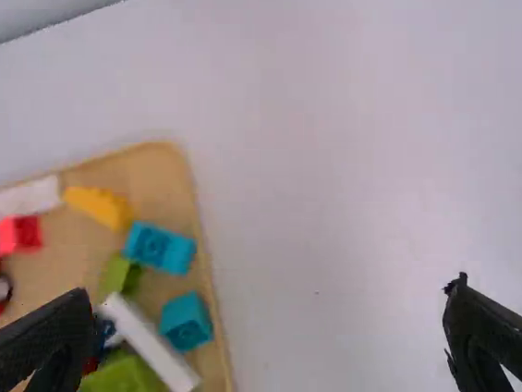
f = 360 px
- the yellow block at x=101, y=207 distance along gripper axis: 0.199 meters
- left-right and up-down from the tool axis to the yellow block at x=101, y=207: 0.146 meters to the left and 0.090 meters down
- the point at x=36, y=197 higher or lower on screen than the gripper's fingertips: higher
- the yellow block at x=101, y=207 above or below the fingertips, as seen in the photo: above
